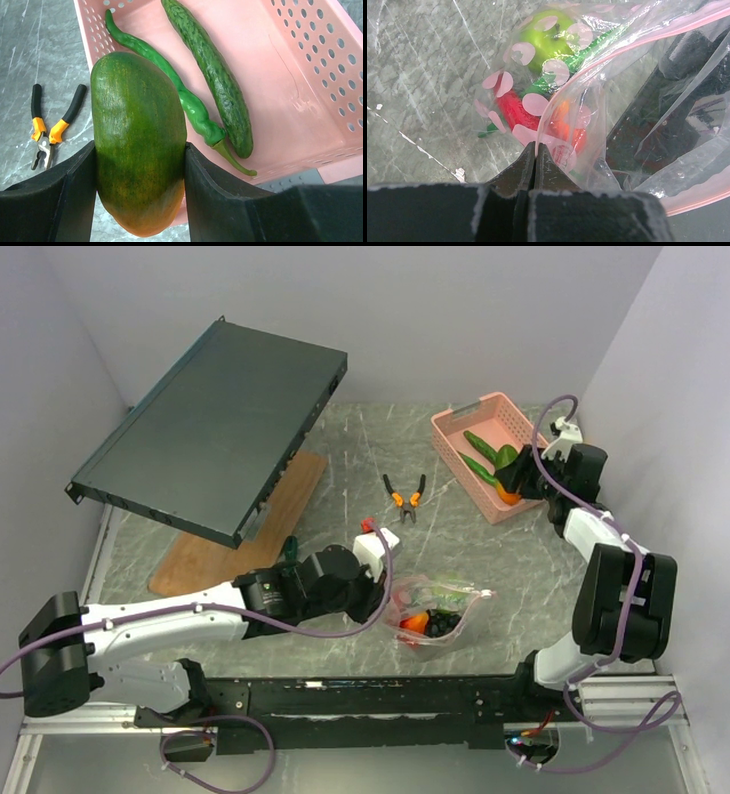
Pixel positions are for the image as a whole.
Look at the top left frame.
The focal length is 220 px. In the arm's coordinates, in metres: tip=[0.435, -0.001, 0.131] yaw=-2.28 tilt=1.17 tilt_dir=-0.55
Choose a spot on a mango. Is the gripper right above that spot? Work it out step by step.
Mango: pixel (137, 140)
Where the gripper would land: (142, 146)
Gap right in the picture ≈ 0.012 m (measured in the arm's xy plane; from this camera angle, the point appears left of the landing spot)
Gap up in the picture ≈ -0.003 m
Picture right, in the arm's axes = (cos(yaw), sin(yaw)) = (cos(-2.28), sin(-2.28)) = (-0.651, -0.759)
Picture up, in the arm's axes = (-sin(yaw), cos(yaw)) = (0.759, -0.651)
Move = gap right × picture right + gap up × picture up = 0.012 × (-0.651, -0.759) + (-0.003) × (0.759, -0.651) = (-0.010, -0.007) m
Goal = tip + move = (0.435, -0.001) + (-0.010, -0.007) = (0.425, -0.008) m
Distance to move = √((-0.010)² + (-0.007)²) = 0.012 m
Lined up (within 0.02 m)? 0.012 < 0.02, so yes
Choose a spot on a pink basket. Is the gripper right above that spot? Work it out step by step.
Pink basket: pixel (298, 109)
Where the gripper would land: (142, 146)
Gap right in the picture ≈ 0.123 m
Gap up in the picture ≈ 0.047 m
Picture right, in the arm's axes = (cos(yaw), sin(yaw)) = (cos(-2.28), sin(-2.28)) = (-0.651, -0.759)
Picture up, in the arm's axes = (-sin(yaw), cos(yaw)) = (0.759, -0.651)
Move = gap right × picture right + gap up × picture up = 0.123 × (-0.651, -0.759) + 0.047 × (0.759, -0.651) = (-0.044, -0.124) m
Goal = tip + move = (0.435, -0.001) + (-0.044, -0.124) = (0.391, -0.125) m
Distance to move = √((-0.044)² + (-0.124)²) = 0.132 m
Lined up (within 0.02 m)? 0.132 ≥ 0.02, so no
